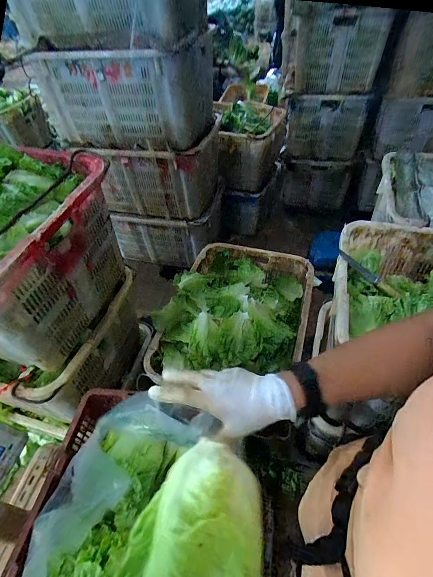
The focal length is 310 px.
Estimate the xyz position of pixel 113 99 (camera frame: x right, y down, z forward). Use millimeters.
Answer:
(-373, -681, 1112)

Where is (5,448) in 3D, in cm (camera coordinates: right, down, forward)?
(-36.0, 27.3, 52.7)

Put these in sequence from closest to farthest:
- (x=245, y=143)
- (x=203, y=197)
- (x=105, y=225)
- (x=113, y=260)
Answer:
(x=105, y=225), (x=113, y=260), (x=203, y=197), (x=245, y=143)

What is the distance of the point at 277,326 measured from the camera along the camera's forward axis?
1047 mm

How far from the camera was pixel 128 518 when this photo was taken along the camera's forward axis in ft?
1.66

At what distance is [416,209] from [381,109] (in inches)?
36.11

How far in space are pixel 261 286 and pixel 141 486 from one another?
84.5 centimetres

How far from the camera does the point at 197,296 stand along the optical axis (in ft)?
3.68

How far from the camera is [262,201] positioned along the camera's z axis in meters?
1.86

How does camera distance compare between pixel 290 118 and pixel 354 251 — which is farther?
pixel 290 118

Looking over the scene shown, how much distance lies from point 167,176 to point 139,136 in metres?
0.19

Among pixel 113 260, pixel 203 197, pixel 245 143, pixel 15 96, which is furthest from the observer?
pixel 15 96

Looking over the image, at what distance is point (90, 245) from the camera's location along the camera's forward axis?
77.8 cm

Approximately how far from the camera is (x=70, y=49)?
1.06 m

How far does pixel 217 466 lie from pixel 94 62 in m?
1.25

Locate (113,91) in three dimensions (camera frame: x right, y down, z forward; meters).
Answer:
(-0.364, -0.695, 1.090)

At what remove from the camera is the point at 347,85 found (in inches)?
62.21

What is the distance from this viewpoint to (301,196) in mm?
2152

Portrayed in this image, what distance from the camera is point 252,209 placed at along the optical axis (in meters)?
1.83

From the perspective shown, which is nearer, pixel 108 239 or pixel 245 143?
pixel 108 239

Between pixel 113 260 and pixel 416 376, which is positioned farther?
pixel 113 260

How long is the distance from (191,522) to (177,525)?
0.039 feet

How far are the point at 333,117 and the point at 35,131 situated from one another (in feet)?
6.64
